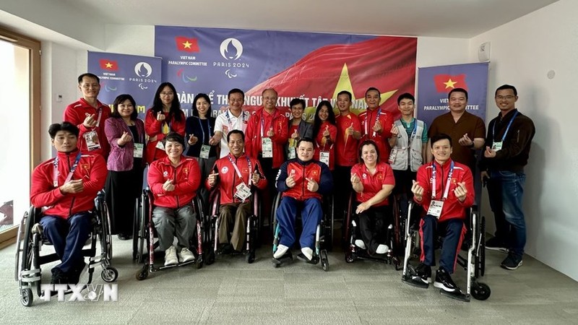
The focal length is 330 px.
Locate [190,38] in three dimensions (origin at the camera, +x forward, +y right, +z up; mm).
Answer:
(4352, -1283, 1612)

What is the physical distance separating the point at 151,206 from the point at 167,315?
0.94 metres

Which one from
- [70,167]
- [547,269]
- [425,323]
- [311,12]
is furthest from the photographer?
[311,12]

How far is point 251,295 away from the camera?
239 cm

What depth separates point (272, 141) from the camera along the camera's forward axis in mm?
3617

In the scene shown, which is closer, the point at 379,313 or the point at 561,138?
the point at 379,313

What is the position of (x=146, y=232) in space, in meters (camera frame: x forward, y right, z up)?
(2.73, -1.17, -0.57)

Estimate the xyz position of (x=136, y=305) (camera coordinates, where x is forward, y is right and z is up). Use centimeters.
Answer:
(224, -102, -95)

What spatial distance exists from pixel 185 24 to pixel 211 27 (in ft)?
1.06

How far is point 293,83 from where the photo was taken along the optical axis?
4469 millimetres

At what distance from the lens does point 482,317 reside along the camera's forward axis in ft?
7.09

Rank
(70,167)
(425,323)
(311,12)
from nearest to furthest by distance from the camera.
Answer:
1. (425,323)
2. (70,167)
3. (311,12)

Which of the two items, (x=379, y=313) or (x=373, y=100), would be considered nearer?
(x=379, y=313)

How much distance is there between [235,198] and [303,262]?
0.85 m

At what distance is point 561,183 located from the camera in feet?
9.98

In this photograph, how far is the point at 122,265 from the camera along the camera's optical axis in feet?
9.48

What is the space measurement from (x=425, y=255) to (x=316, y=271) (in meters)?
0.89

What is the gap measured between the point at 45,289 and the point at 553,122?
4.39m

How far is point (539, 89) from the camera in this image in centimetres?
332

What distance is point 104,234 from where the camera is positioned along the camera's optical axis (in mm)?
2492

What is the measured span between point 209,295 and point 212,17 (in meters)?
3.11

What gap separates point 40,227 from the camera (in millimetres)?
2275

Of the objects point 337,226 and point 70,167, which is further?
point 337,226
